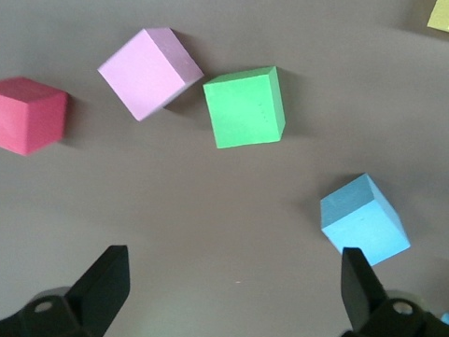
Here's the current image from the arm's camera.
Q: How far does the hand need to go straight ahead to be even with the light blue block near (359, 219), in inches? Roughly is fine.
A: 7 in.
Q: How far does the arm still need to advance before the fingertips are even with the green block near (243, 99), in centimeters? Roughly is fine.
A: 16 cm.
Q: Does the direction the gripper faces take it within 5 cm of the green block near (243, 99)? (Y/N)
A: N.
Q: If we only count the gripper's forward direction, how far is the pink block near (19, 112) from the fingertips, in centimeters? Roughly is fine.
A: 21 cm.
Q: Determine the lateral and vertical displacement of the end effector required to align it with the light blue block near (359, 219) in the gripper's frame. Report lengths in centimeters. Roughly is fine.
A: Right 11 cm and down 4 cm.
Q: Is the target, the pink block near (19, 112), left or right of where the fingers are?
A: Left.
